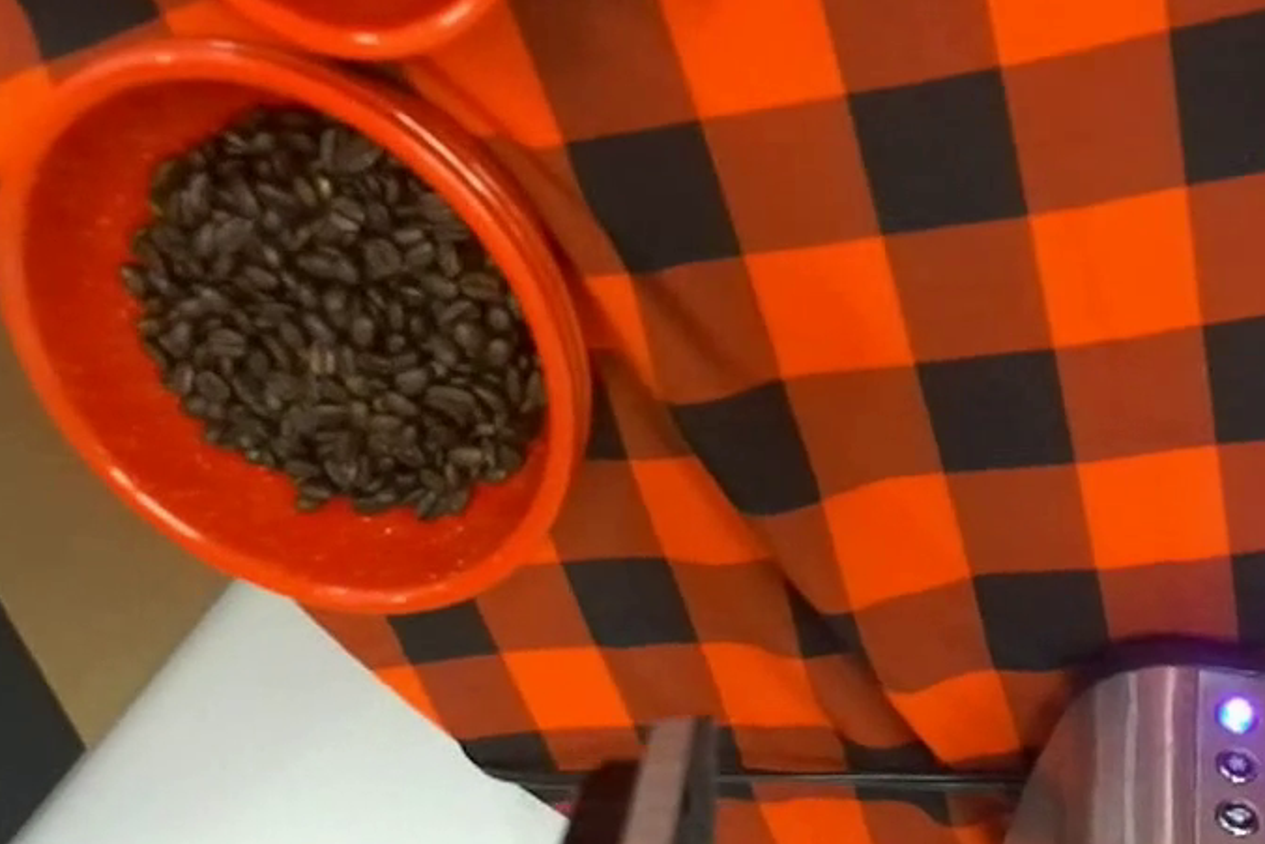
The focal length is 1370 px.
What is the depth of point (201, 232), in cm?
38.8
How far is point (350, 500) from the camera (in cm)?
42.3
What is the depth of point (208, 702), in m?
0.944
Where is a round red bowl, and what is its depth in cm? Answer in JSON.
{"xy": [70, 320], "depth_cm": 39.2}
